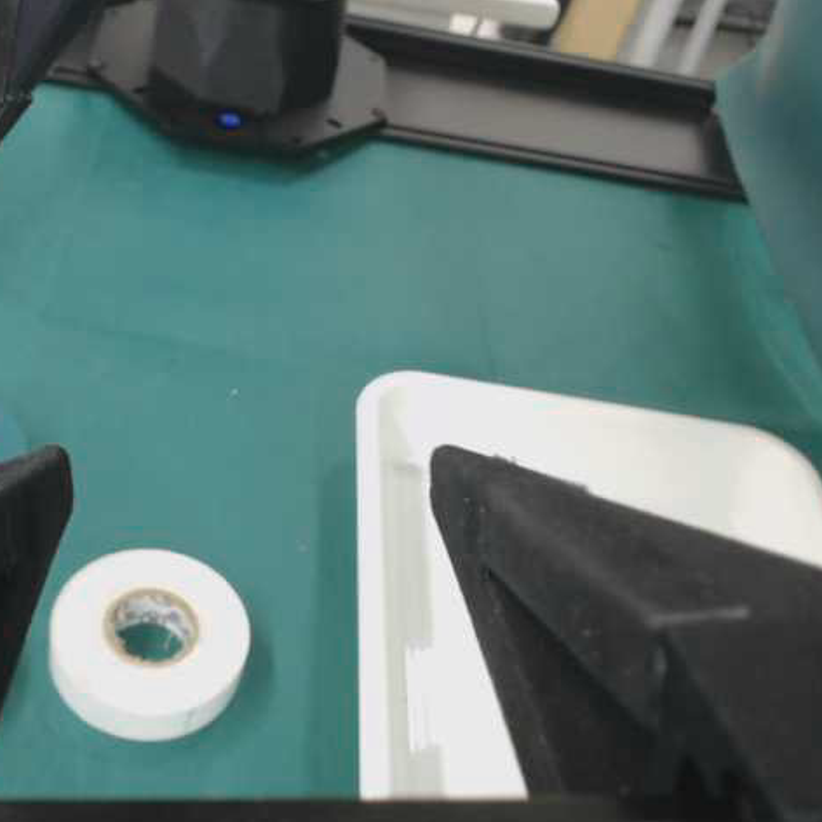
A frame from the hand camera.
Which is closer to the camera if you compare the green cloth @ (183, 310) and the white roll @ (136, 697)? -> Should be the white roll.
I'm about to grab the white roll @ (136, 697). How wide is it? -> Approximately 73 millimeters.
